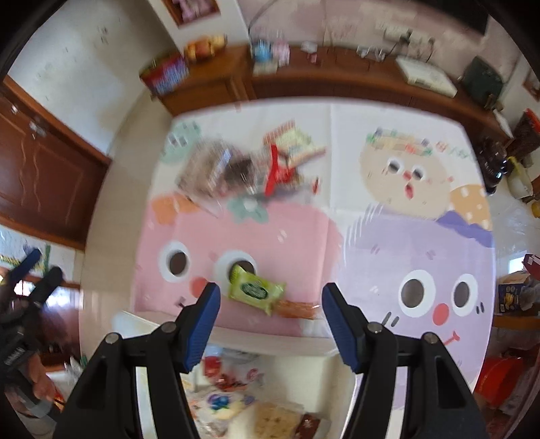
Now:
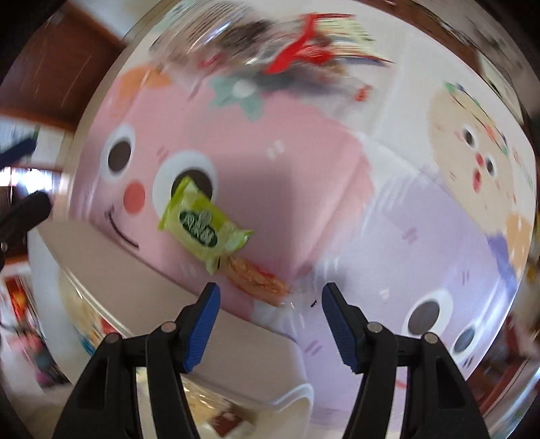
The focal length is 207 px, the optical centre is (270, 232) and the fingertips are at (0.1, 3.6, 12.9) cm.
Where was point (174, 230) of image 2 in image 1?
[240, 297]
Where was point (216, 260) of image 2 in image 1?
[270, 305]
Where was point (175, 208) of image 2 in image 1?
[237, 284]
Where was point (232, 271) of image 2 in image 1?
[280, 308]
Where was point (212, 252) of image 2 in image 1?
[267, 301]
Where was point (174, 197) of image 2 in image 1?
[233, 279]
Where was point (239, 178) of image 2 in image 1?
[267, 257]
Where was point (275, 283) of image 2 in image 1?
[307, 305]
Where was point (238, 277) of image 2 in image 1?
[285, 310]
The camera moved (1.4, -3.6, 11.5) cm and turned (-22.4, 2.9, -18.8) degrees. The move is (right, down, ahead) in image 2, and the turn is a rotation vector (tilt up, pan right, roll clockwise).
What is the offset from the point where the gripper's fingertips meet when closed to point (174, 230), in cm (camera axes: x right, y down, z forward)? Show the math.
Same point in image 1: (240, 297)
Lens distortion: too large to triangulate
Depth by eye ≈ 14.9 cm
Right of the camera ≈ -7.5 cm
Down from the camera ≈ -0.2 cm
Offset = (right, down, depth) - fingertips = (-7.5, -0.2, 14.9) - (0.1, 3.6, 12.9) = (-7.6, -3.8, 2.0) cm
Would the fingertips close on that exact spot? no
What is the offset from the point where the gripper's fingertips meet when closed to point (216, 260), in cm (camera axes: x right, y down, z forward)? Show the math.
Same point in image 1: (270, 305)
Lens distortion: too large to triangulate
Depth by eye ≈ 14.9 cm
Right of the camera = (x - centre x) · depth / focal length = (216 - 270) · 14.9 / 207 = -3.9 cm
Down from the camera = (y - centre y) · depth / focal length = (260 - 232) · 14.9 / 207 = 2.0 cm
Offset = (right, down, depth) - fingertips = (-3.9, 2.0, 14.9) - (0.1, 3.6, 12.9) = (-4.0, -1.6, 2.0) cm
Would the fingertips close on that exact spot? no
